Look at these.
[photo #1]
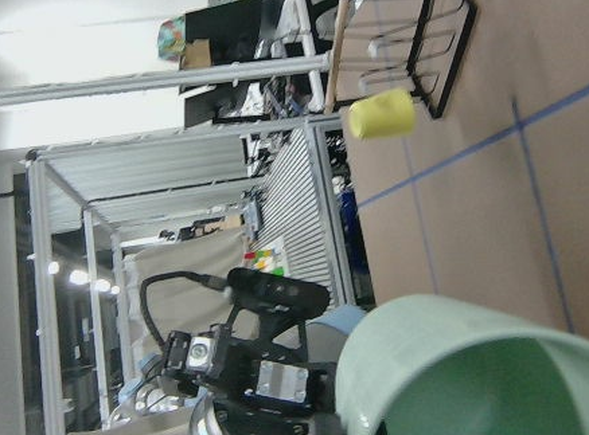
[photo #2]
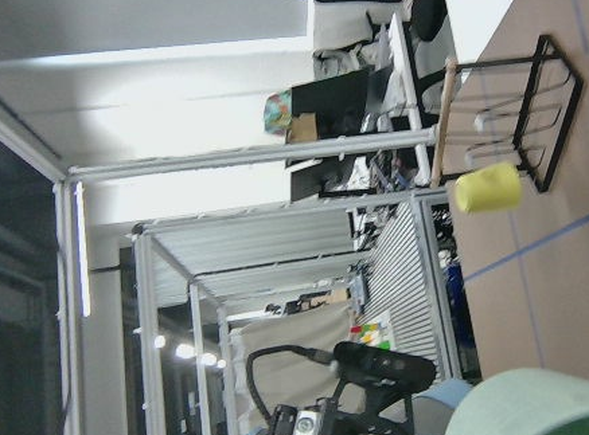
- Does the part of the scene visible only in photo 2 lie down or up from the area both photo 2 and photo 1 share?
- Up.
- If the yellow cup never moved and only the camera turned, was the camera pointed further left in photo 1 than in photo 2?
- No.
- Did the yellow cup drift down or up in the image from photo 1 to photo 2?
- Down.
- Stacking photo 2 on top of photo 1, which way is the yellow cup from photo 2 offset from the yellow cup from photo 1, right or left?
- Right.
